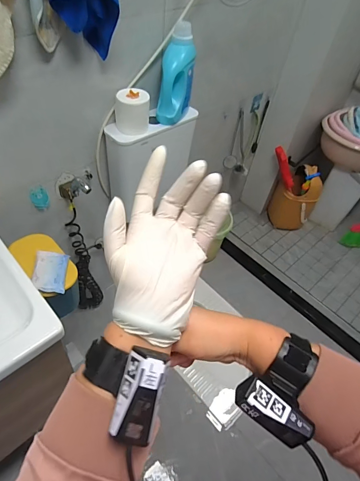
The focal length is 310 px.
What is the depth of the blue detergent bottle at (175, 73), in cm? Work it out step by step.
Endpoints: (184, 20), (170, 126)
True size ~ 31.8 cm
Size in the image = sqrt((184 - 170)**2 + (126 - 20)**2) = 107 px
Distance from the camera = focal length * true size / size in the image = 310 * 31.8 / 107 = 92.1 cm
